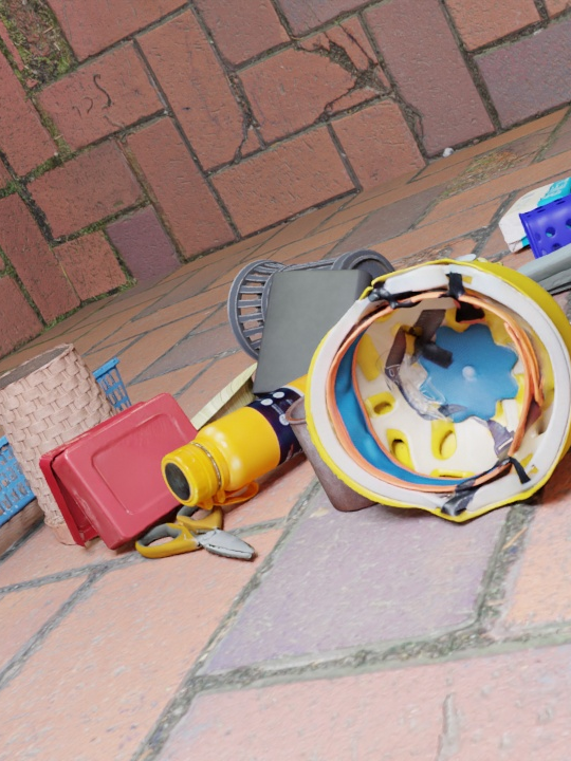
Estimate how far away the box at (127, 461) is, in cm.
110.6
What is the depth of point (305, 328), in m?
1.212
